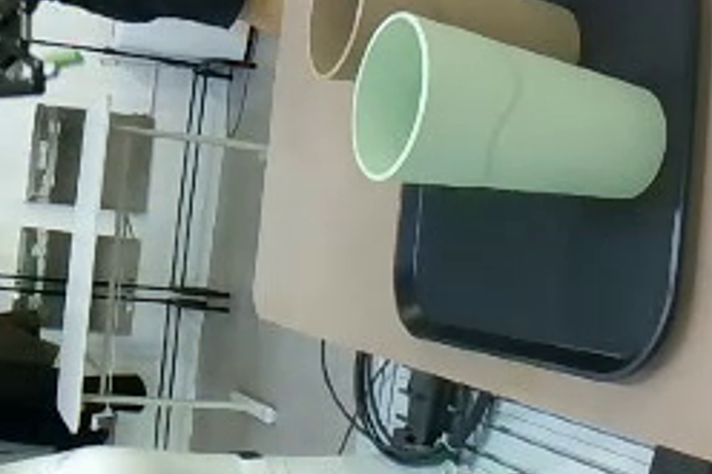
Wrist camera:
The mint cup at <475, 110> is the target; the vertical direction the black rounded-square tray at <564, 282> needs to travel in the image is up.
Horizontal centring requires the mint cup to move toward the left.
